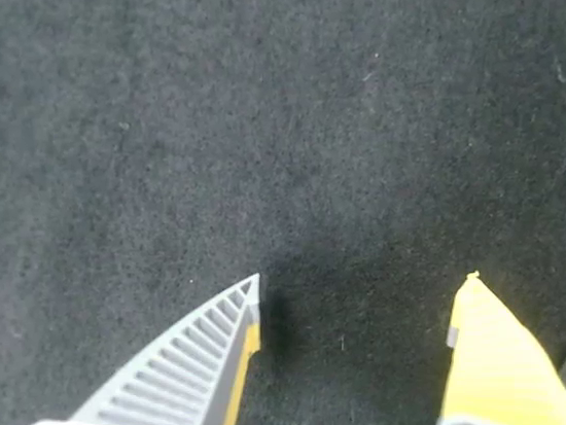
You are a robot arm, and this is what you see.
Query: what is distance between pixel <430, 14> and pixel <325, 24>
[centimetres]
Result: 3.0 cm
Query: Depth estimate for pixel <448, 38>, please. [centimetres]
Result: 13.4 cm
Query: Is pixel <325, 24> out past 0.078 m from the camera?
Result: yes
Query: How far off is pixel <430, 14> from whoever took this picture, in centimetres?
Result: 13.4 cm
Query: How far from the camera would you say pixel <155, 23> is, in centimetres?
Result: 13.0 cm
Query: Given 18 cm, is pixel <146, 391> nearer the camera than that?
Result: yes
